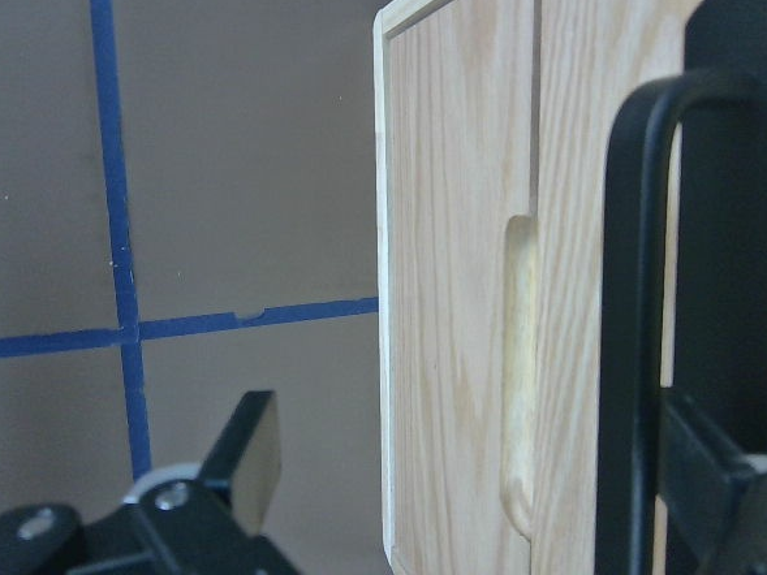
To be aimed dead at the long black metal bar handle, I should move in my camera view up.
Relative to the gripper, the long black metal bar handle is on the right.
